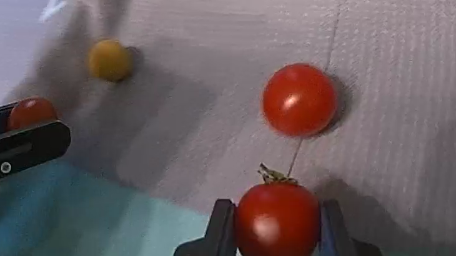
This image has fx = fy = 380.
In this photo, with respect to the red tomato at column 298, row 98, does the smaller tomato at column 34, row 109 appear left or right?
left

I'm curious, is the red tomato at column 298, row 98 narrower than 1.6 cm? Return a boolean.
False

